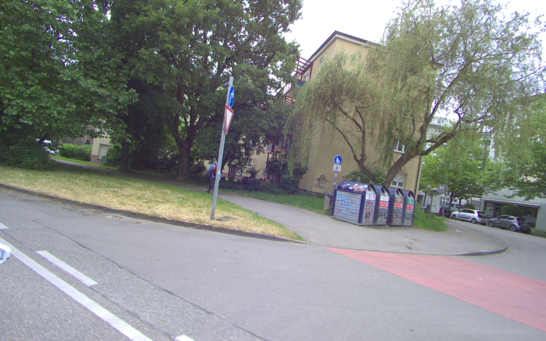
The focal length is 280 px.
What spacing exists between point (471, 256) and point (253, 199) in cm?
1005

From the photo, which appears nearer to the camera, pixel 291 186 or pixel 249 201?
pixel 249 201

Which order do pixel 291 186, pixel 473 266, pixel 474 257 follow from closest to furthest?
pixel 473 266
pixel 474 257
pixel 291 186

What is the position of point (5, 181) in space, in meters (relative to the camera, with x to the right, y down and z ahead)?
(-9.23, 0.11, 9.64)

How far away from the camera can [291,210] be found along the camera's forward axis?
12.7 m

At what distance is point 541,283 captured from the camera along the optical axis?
6.68 metres

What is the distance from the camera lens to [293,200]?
16839 mm

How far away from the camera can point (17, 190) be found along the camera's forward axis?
8817mm

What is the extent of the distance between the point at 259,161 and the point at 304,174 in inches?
738

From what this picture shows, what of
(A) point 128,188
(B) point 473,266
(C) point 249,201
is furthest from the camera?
(C) point 249,201

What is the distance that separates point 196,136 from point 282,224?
1478cm

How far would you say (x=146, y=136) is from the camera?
26782mm

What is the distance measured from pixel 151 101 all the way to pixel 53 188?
993 centimetres

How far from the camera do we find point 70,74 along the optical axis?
1359 centimetres

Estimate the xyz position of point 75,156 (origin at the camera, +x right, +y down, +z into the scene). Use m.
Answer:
(-30.92, -3.32, 43.74)

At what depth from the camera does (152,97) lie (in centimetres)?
1813

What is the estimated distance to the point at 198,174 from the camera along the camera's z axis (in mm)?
31526

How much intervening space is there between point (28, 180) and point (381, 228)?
44.9 feet

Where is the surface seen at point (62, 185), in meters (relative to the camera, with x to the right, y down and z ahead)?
(-7.88, 0.26, 10.44)

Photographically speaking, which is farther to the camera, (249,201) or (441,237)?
(249,201)

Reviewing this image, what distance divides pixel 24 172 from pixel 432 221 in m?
21.6

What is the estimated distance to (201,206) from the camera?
10245 millimetres

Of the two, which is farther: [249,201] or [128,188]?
[249,201]
